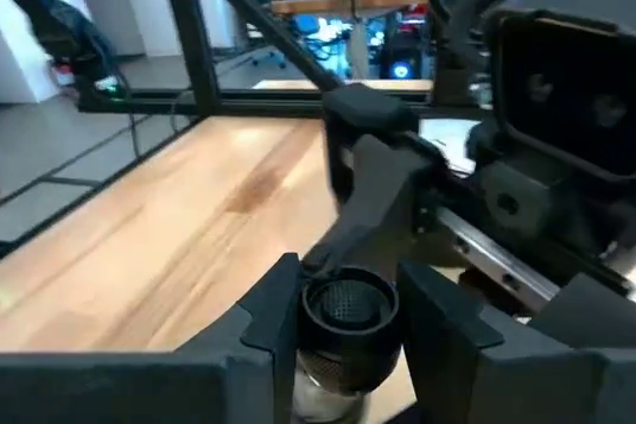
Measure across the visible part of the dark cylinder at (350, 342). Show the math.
Real span: about 3.0 cm
Endpoints: (350, 267), (350, 393)
Apparent span = 393 - 267 = 126 px
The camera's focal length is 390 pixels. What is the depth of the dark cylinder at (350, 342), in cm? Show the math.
Distance from the camera = focal length * real span / apparent span = 390 * 3.0 / 126 = 9.3 cm
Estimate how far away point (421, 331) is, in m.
0.09
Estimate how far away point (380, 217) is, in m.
0.13
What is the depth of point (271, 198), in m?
0.38
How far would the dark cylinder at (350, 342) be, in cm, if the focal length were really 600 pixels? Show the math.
Distance from the camera = focal length * real span / apparent span = 600 * 3.0 / 126 = 14.3 cm
